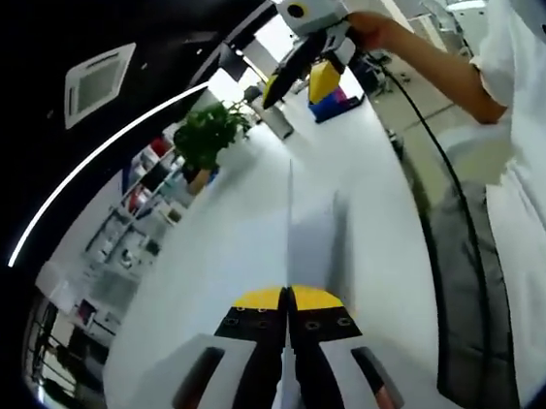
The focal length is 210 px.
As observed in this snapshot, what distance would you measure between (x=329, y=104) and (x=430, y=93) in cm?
209.5

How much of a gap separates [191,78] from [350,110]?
5803 mm

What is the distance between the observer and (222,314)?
0.273m

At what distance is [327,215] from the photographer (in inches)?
10.71

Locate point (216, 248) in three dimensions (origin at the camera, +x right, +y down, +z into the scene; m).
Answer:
(-0.134, 0.104, 0.467)

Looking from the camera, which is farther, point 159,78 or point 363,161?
point 159,78

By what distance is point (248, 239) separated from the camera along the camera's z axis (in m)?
0.384

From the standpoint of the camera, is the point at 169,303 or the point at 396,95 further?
the point at 396,95

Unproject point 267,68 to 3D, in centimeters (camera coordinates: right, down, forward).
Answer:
(-19.4, -346.7, 440.8)

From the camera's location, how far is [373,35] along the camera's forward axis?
19.2 cm

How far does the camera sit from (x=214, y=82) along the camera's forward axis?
17.015ft

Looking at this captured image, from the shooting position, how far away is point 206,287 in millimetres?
372

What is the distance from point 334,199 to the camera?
28.7 cm

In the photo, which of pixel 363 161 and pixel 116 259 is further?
pixel 116 259

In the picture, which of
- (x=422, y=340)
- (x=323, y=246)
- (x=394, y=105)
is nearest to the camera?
(x=422, y=340)

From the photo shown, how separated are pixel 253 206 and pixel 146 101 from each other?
15.679ft

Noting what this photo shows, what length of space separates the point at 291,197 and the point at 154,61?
13.266 ft

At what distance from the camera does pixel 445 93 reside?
0.207 m

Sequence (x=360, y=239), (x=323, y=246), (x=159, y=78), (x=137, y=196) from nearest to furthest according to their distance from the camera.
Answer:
(x=360, y=239) < (x=323, y=246) < (x=159, y=78) < (x=137, y=196)

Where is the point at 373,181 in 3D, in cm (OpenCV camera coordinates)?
(13.4, -3.0, 24.8)

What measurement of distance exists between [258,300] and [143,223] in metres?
5.411

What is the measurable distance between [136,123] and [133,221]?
2.329 m

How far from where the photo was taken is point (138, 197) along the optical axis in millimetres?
4537
